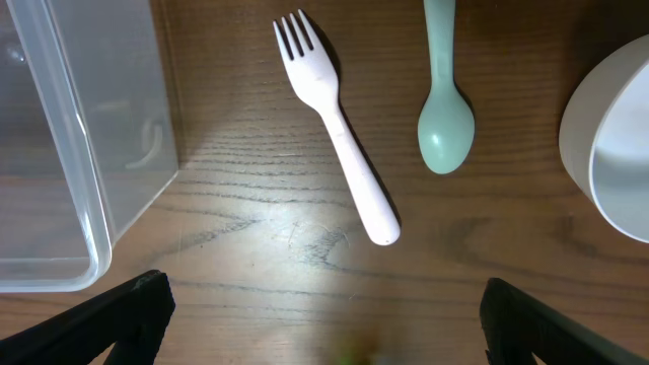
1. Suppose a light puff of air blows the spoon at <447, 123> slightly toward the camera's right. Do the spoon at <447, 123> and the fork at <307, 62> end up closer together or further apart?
Further apart
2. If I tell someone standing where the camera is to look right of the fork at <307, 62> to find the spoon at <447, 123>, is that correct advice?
Yes
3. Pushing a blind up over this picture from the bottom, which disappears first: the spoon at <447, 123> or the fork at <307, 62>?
The spoon
